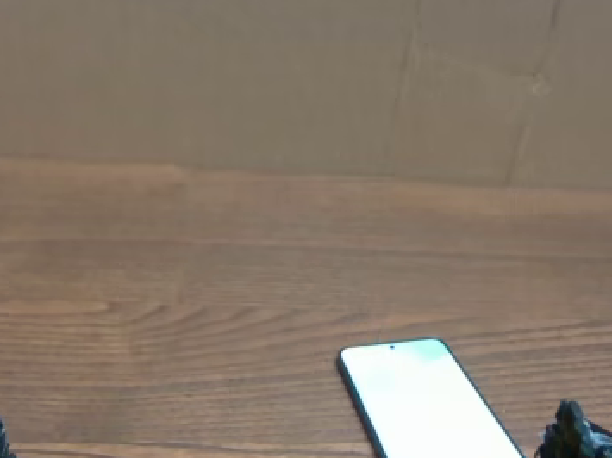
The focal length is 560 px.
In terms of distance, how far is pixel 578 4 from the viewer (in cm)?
55.4

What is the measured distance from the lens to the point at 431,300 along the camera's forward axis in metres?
0.430

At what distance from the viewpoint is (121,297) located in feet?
1.294

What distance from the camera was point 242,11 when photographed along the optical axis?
1.701ft

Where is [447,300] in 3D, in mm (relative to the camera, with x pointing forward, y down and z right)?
(432, 55, 108)

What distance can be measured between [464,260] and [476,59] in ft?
0.706

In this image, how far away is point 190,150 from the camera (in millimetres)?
579

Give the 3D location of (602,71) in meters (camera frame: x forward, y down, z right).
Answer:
(0.589, -0.162, 0.305)

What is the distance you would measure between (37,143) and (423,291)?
0.403 metres

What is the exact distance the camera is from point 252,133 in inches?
22.71

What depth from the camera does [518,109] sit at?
599mm

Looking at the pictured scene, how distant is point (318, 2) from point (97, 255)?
0.993 feet

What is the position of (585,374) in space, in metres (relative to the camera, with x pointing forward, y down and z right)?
(0.374, 0.097, 0.185)

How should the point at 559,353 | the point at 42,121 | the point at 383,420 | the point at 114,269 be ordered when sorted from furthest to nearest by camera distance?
the point at 42,121 > the point at 114,269 > the point at 559,353 > the point at 383,420

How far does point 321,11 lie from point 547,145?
0.950 feet

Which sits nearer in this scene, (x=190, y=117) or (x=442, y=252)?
(x=442, y=252)

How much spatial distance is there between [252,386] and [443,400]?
0.379 feet

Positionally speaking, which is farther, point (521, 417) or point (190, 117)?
point (190, 117)

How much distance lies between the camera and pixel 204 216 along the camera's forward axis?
0.512m

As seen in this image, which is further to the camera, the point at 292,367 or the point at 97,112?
the point at 97,112

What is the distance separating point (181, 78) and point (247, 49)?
6.9 cm

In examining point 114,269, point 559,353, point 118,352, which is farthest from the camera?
point 114,269

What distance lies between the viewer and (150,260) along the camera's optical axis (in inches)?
17.25
